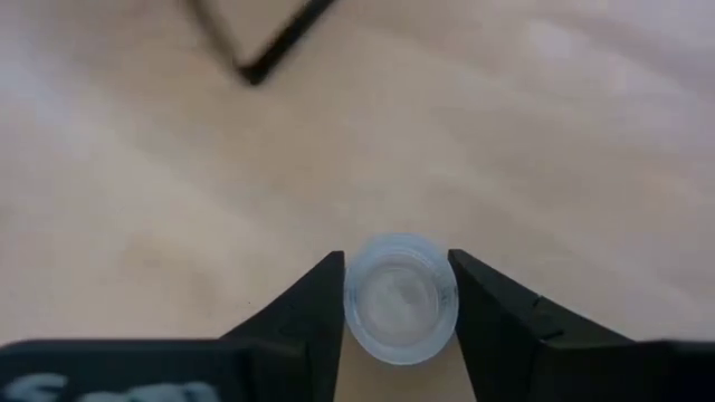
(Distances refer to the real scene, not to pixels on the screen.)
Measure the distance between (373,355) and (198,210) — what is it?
0.255 feet

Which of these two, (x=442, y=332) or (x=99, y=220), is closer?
(x=442, y=332)

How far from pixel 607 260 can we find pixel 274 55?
5.54 inches

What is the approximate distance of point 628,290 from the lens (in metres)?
0.10

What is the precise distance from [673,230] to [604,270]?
25 millimetres

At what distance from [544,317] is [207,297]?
97 millimetres

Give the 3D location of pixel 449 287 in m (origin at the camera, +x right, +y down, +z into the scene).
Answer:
(0.025, 0.023, 0.098)

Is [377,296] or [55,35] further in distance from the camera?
[55,35]

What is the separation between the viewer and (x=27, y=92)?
15.8cm

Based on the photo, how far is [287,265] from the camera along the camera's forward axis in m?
0.12

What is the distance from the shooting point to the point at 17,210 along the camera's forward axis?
13.6 centimetres

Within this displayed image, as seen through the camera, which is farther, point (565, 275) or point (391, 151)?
point (391, 151)

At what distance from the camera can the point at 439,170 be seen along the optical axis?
123 millimetres

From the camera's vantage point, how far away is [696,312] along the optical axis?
99 millimetres

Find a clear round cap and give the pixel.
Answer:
(399, 296)

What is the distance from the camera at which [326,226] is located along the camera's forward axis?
120 mm

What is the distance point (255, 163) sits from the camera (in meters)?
0.13

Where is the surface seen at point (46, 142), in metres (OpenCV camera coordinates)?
(-0.128, -0.025, 0.146)
